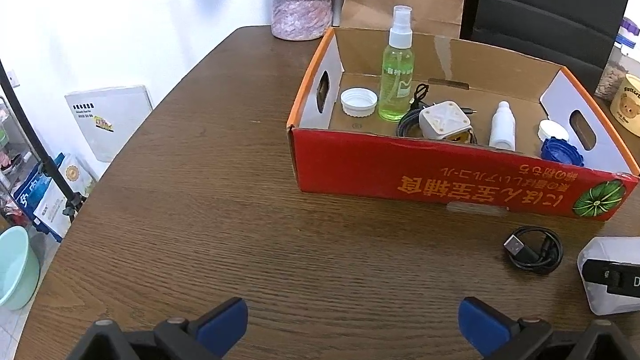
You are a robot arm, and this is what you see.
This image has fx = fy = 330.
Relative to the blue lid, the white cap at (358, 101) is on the left in the image.
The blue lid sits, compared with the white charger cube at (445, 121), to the right in the photo.
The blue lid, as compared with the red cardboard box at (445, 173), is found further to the right in the image.
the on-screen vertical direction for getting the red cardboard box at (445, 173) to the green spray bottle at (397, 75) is up
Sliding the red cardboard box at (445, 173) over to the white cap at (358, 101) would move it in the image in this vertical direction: up.
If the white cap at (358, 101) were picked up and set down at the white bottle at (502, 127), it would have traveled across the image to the right.
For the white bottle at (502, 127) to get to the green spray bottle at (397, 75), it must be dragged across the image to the left.
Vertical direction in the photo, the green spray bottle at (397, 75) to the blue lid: down.
